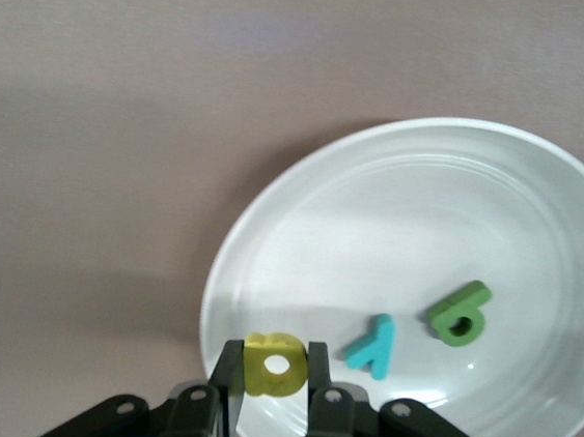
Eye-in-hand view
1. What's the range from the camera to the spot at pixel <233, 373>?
Maybe 14 cm.
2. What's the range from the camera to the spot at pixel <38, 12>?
Maybe 16 cm.
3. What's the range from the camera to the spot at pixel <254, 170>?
Maybe 18 cm.
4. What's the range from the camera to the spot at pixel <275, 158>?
Maybe 18 cm.
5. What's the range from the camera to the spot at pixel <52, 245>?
Maybe 19 cm.
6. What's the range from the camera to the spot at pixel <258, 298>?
Maybe 19 cm.
